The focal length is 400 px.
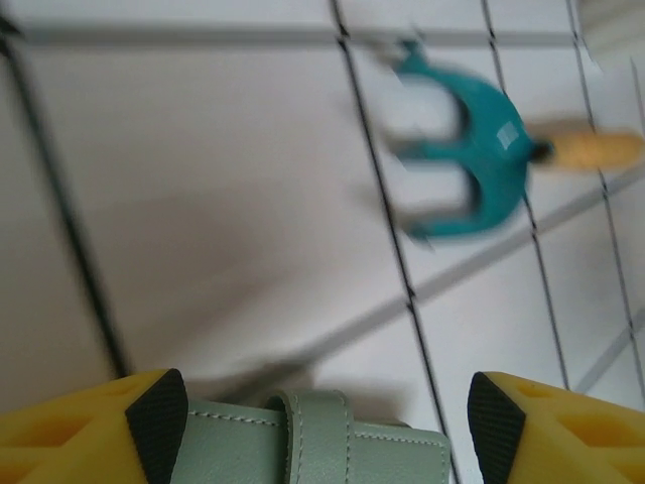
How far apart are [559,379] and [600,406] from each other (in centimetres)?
17.2

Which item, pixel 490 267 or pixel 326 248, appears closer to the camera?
pixel 326 248

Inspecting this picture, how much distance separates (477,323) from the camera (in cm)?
17.7

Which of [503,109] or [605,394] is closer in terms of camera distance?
[503,109]

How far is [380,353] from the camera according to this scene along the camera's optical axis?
0.469 feet

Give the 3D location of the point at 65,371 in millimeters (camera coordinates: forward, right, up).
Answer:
(89, -58, -29)

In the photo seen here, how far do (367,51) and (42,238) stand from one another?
0.122 meters

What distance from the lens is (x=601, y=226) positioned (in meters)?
0.259

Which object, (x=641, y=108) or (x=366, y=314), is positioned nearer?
(x=366, y=314)

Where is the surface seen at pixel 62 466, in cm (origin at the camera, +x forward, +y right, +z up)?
(5.5, -3.6, -3.1)

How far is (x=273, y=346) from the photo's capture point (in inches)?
4.68

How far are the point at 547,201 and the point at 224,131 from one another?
0.186 meters

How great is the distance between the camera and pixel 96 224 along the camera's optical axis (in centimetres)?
9.4

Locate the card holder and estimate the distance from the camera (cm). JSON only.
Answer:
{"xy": [302, 444], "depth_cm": 10.1}

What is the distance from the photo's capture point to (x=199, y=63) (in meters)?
0.111

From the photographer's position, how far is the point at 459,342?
16.8cm

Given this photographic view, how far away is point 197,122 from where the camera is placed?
0.359 ft

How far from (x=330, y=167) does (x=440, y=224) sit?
0.173 ft
